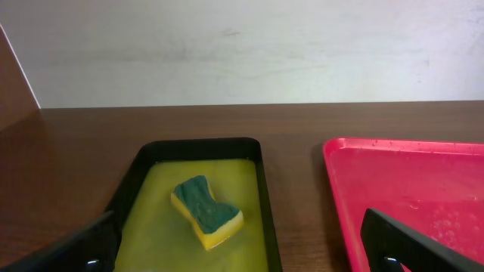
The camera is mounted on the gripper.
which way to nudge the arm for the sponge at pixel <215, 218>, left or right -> left
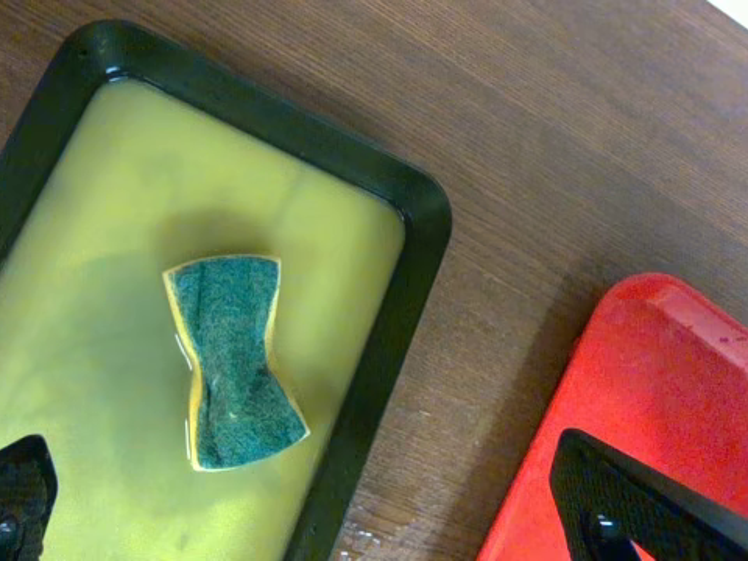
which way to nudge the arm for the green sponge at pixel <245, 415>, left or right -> left
